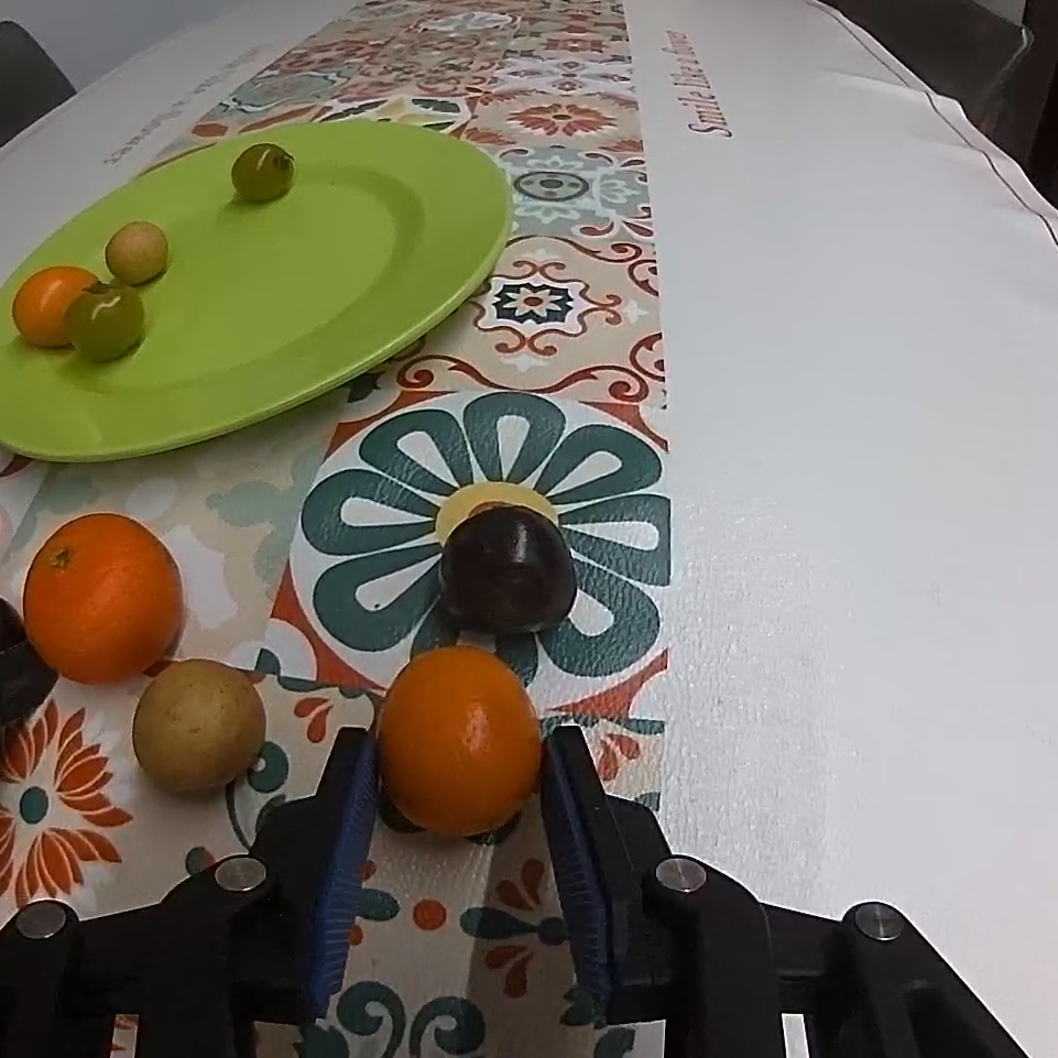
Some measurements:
If you spun the picture half a turn, which of the small orange near column 458, row 738 or the dark purple fruit near column 506, row 574 would sit lower in the frame? the dark purple fruit
Imagine looking back at the camera from the far side of the scene. Would the yellowish fruit near column 202, row 718 be on your left or right compared to the small orange near column 458, row 738? right
If a sheet were pulled sideways across the picture so it covered the small orange near column 458, row 738 before the yellowish fruit near column 202, row 718, which side would it come from, left or right? right
